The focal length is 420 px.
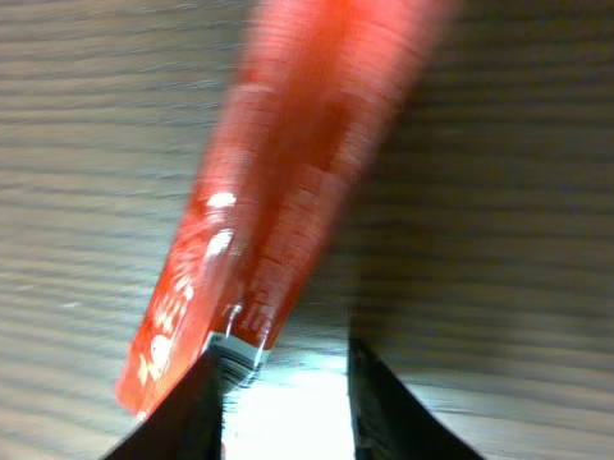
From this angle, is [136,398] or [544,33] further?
[136,398]

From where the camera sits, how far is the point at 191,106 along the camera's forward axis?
0.09 metres

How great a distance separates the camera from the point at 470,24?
0.252ft

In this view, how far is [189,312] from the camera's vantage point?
9.0cm

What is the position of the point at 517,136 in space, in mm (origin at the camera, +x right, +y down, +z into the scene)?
(39, -18, 81)

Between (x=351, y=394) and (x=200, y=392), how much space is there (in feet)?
0.12

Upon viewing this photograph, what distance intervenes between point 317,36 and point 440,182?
0.122 feet

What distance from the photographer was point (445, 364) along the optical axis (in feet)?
0.31

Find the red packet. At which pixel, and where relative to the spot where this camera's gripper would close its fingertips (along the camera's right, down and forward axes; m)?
[279,192], offset (0.002, -0.042, -0.009)

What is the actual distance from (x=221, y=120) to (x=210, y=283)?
0.04 m

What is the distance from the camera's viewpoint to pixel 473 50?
0.08 metres

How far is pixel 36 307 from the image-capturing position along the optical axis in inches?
4.13

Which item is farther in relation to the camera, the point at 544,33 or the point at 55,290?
the point at 55,290

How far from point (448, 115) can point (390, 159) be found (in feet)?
0.04

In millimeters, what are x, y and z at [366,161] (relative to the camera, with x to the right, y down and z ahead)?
(12, -14, 85)

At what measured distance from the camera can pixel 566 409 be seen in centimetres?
9.3

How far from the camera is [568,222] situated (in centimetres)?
8.4
